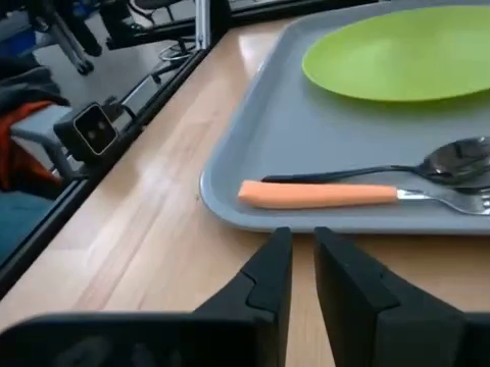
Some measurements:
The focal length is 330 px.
How far to the side of the end effector does the fork at (358, 193) lie? Use a full sentence. Seen from the wrist camera, the fork at (358, 193) is offset from the fingertips by 4.4 cm right.
Can you tell how far the fork at (358, 193) is from the camera? Use a full sentence. The camera depth at the fork at (358, 193) is 21.8 cm.
